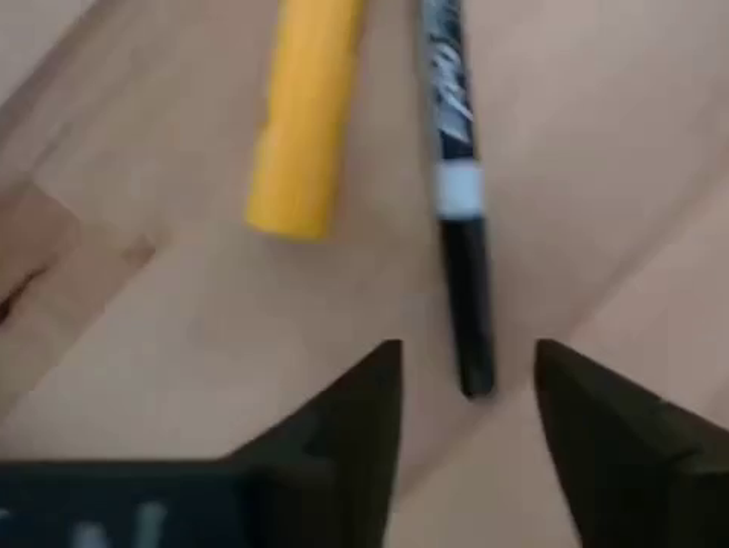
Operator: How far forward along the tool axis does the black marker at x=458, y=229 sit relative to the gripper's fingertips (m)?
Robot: Approx. 0.020 m.
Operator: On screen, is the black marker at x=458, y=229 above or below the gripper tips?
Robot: Above.
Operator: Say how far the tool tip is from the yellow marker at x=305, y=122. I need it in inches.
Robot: approx 2.5 in
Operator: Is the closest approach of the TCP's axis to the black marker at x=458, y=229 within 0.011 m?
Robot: No
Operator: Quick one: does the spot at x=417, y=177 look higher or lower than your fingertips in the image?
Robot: Higher.
